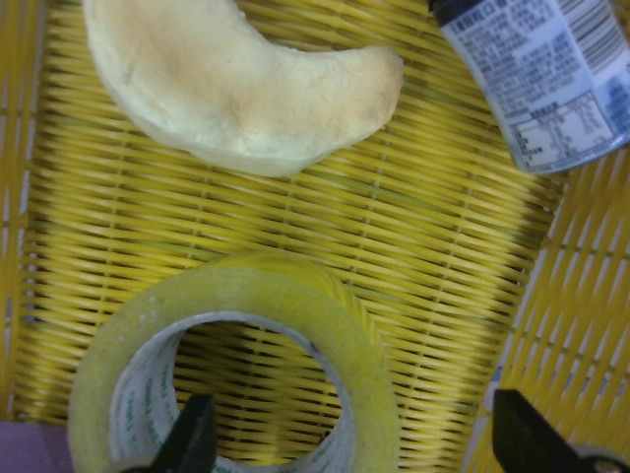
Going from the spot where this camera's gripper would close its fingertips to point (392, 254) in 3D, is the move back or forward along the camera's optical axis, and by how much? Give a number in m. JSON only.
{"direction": "forward", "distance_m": 0.041}

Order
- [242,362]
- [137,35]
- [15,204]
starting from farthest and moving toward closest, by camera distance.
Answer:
[242,362] → [15,204] → [137,35]

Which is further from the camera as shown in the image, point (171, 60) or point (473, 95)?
point (473, 95)

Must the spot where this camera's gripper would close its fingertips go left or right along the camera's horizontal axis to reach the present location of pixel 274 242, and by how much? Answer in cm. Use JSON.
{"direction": "left", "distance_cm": 3.0}

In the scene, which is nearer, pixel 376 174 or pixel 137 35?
pixel 137 35

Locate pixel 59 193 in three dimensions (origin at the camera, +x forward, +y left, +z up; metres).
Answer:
(0.186, 0.105, 0.018)

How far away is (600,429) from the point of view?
0.18 metres

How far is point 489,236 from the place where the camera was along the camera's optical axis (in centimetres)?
20.1

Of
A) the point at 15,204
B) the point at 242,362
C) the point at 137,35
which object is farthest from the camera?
the point at 242,362

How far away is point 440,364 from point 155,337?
131mm

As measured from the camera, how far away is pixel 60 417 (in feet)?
0.67

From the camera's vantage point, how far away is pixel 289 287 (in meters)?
0.15

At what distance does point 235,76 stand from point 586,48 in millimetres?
107

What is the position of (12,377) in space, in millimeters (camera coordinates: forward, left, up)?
(197, 132, -60)

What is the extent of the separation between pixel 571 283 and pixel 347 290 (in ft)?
0.31

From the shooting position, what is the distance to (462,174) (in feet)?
0.64

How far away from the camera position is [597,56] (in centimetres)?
13.8

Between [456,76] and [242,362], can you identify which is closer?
[456,76]

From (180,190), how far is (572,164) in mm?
146

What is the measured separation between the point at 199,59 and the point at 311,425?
0.553 ft

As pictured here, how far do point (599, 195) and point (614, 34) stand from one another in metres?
0.07

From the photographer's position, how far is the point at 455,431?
0.23 metres

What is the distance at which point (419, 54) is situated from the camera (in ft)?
0.59

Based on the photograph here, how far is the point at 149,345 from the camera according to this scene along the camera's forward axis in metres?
0.15

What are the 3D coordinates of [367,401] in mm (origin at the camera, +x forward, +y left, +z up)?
(145, -16, -52)

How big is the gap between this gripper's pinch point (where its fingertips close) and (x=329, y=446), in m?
0.04

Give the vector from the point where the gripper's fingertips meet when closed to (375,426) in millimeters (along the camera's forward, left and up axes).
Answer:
(-14, -7, -2)
